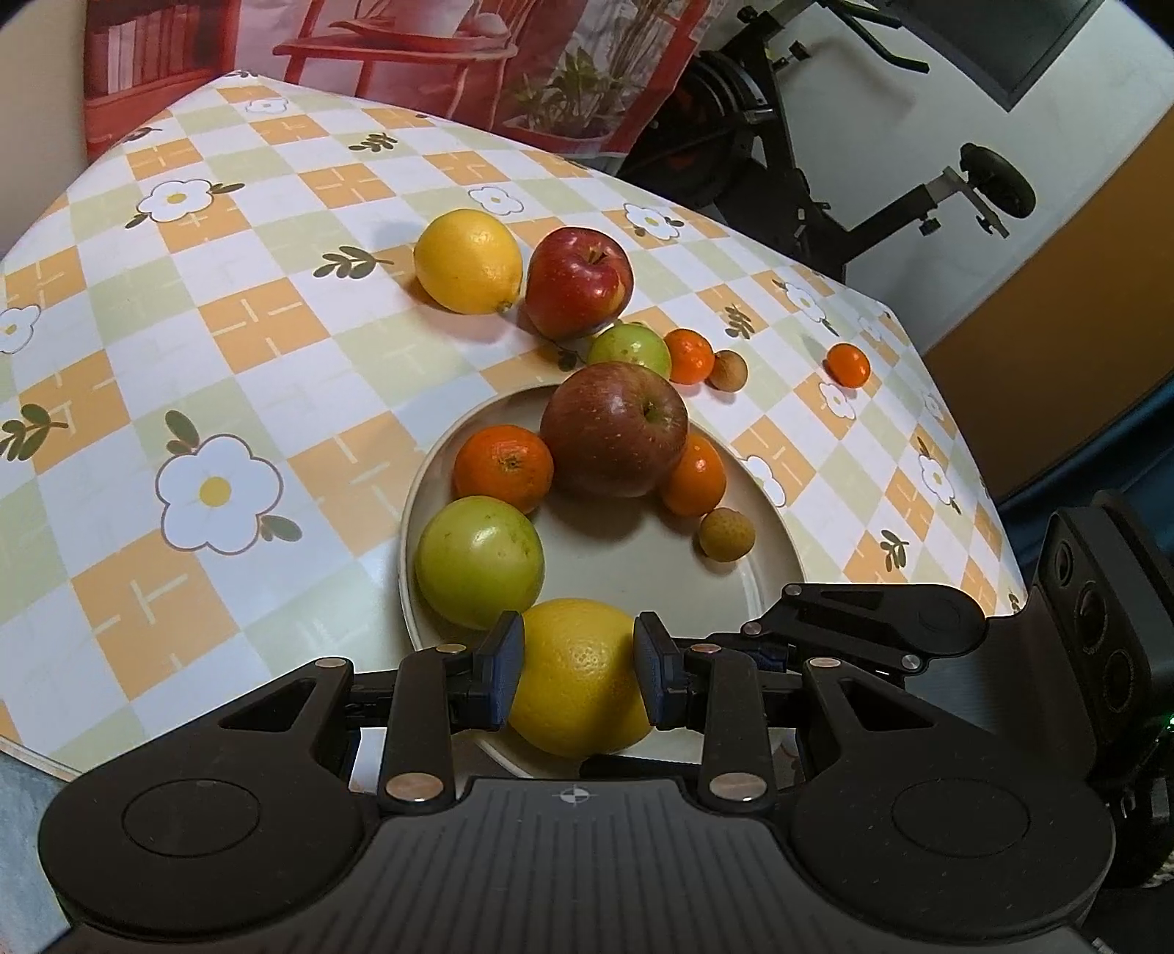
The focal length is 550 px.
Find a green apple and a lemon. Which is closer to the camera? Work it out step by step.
Green apple: at (479, 562), depth ≈ 17.8 cm
Lemon: at (577, 679), depth ≈ 15.2 cm
Depths: 15.2 < 17.8
Closer to the camera: lemon
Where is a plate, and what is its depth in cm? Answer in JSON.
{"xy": [771, 544], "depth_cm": 27.8}
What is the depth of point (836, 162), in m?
1.20
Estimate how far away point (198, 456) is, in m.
0.19
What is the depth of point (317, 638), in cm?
18.4
